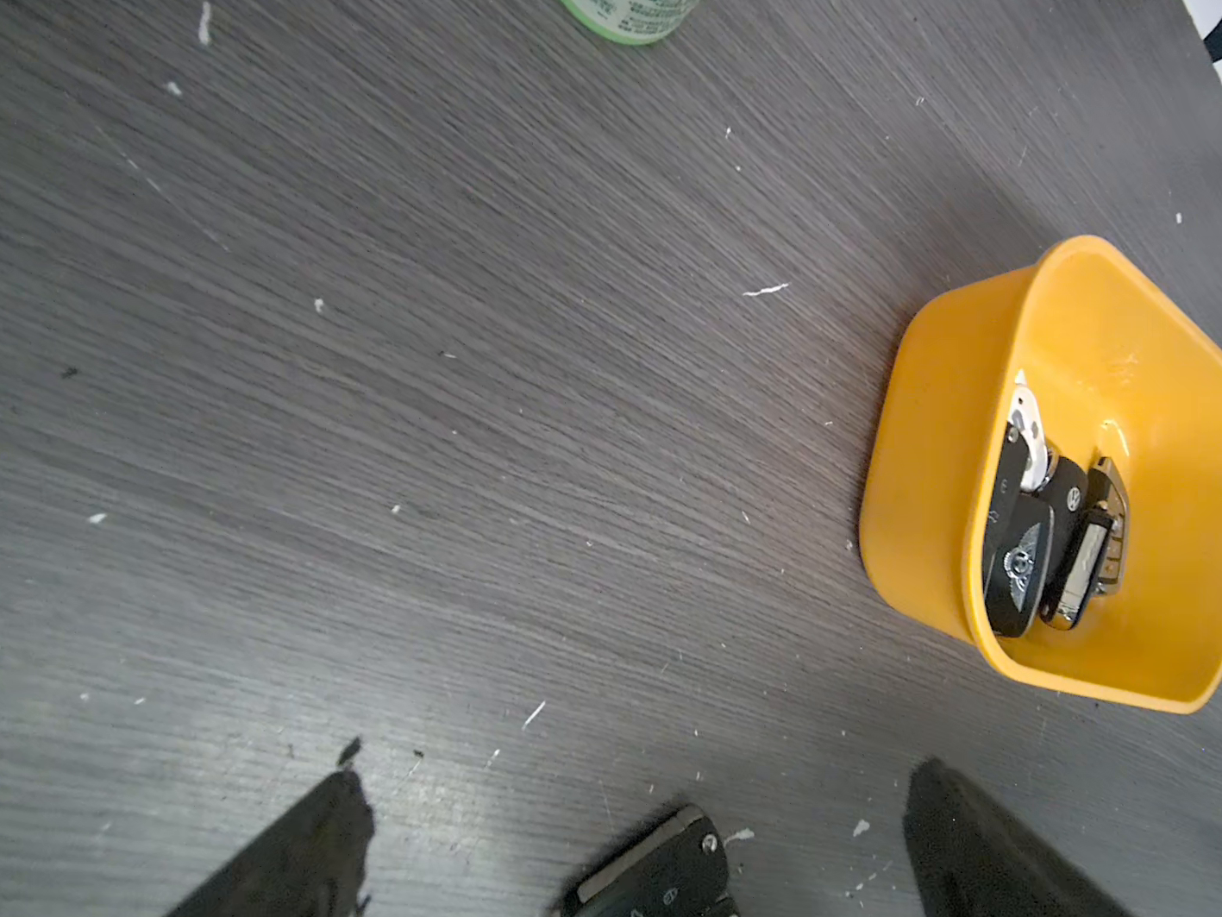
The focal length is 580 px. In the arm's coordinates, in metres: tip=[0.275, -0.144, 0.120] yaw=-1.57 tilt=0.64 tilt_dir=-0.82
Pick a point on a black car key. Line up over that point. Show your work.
Black car key: pixel (644, 897)
Going straight down, the gripper lands at: (474, 632)
Offset right in the image ≈ 0.054 m
Offset up in the image ≈ -0.091 m
Image right, in the arm's axes = (cos(yaw), sin(yaw)) = (cos(-1.57), sin(-1.57)) = (0.001, -1.000)
Image up, in the arm's axes = (-sin(yaw), cos(yaw)) = (1.000, 0.001)
Move = offset right · image right + offset up · image up = 0.054 · (0.001, -1.000) + (-0.091) · (1.000, 0.001) = (-0.091, -0.054) m
Goal = tip + move = (0.275, -0.144) + (-0.091, -0.054) = (0.184, -0.198) m
Distance to move = √((-0.091)² + (-0.054)²) = 0.106 m
Lined up before moving (within 0.02 m)? 0.106 ≥ 0.02, so no
